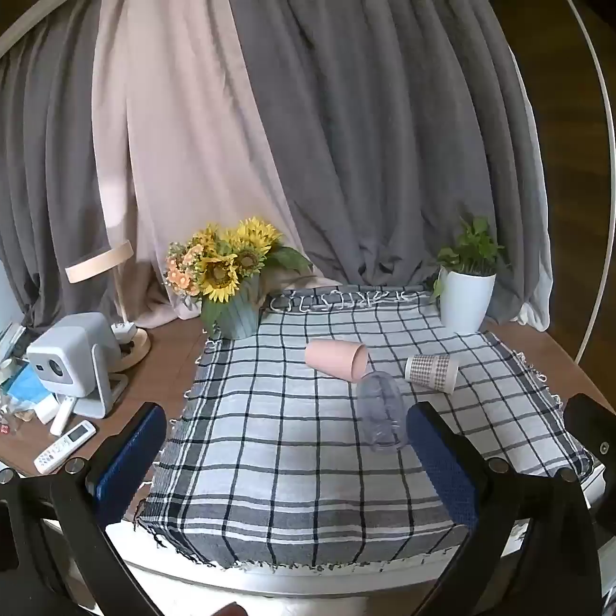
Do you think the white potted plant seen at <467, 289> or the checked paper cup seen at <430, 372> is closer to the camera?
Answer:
The checked paper cup sits closer.
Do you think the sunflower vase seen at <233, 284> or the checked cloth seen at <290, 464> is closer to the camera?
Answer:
The checked cloth sits closer.
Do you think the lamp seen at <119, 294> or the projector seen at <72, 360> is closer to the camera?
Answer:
The projector sits closer.
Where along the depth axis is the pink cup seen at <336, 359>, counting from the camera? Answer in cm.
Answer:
About 51.3 cm.
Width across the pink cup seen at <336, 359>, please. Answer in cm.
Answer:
About 6.8 cm across.
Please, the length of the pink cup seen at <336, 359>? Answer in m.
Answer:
Roughly 0.123 m.
